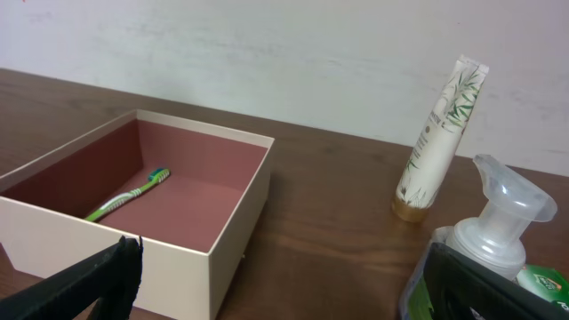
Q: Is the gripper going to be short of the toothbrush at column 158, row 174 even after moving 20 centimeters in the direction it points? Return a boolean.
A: True
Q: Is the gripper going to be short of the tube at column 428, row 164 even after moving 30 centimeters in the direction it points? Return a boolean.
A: False
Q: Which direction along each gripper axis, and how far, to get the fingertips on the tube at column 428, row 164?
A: 17 centimeters right; 7 centimeters down; 23 centimeters forward.
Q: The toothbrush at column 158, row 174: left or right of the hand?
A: Left.
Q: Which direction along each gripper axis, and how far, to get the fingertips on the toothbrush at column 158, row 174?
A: 17 centimeters left; 11 centimeters down; 27 centimeters forward.
